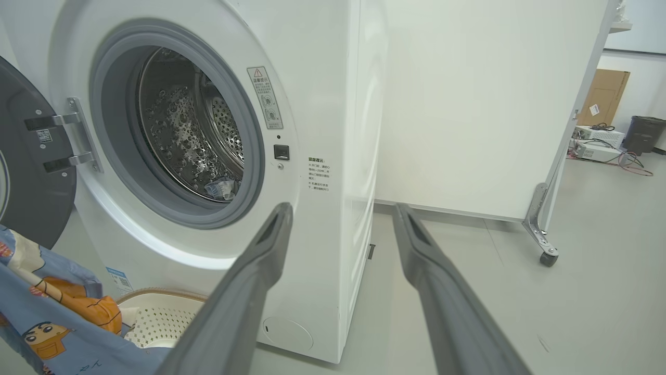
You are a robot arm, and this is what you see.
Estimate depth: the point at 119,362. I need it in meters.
~0.376 meters
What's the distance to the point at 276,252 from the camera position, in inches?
~3.4 inches
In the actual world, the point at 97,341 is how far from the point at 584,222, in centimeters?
~174.2 centimeters
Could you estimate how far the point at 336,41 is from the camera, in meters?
~0.274 meters
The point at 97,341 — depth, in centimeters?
~35.0 centimeters
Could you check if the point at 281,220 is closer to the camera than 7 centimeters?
no
